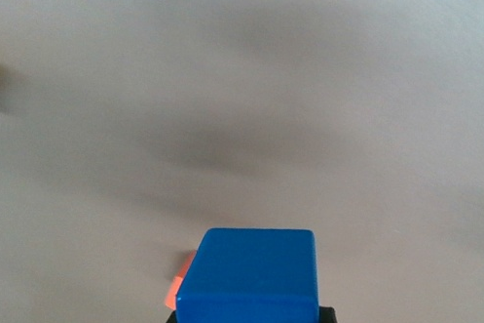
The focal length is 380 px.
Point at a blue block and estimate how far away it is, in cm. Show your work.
Location: (247, 296)
Edges: (176, 313), (317, 316)
Span in the image = sqrt((317 - 176)**2 + (316 - 313)**2) = 141 px
Real span ~ 4.9 cm
Distance from the camera = focal length * real span / span in the image = 380 * 4.9 / 141 = 13.2 cm
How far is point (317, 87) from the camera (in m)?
0.327
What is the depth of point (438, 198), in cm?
34.6
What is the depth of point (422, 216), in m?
0.357
